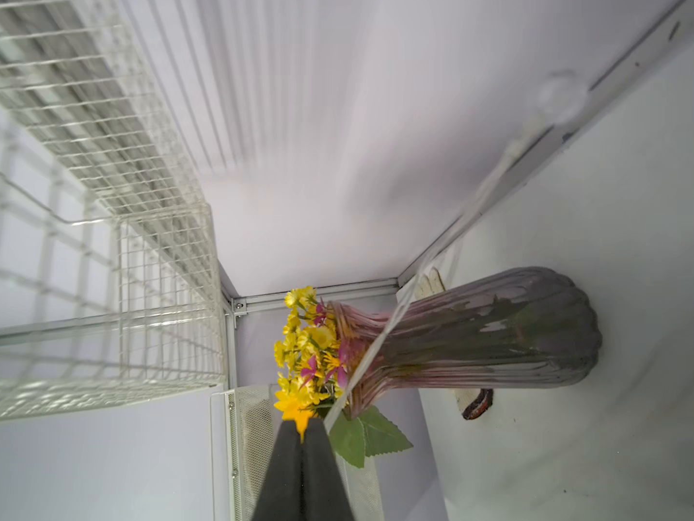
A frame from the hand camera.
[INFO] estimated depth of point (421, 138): 0.319m
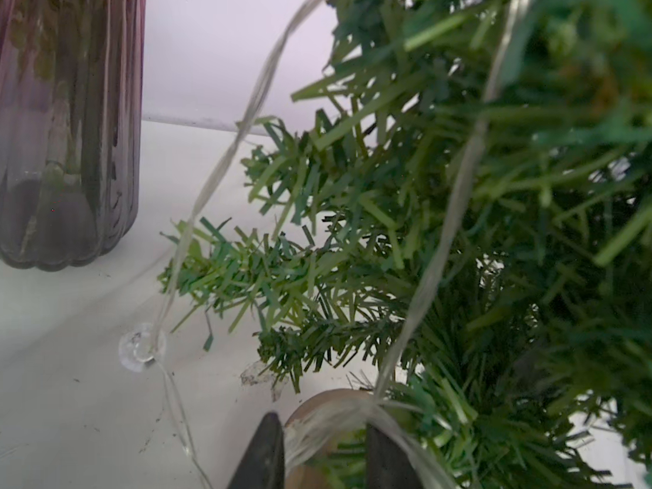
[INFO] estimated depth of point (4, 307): 0.230m
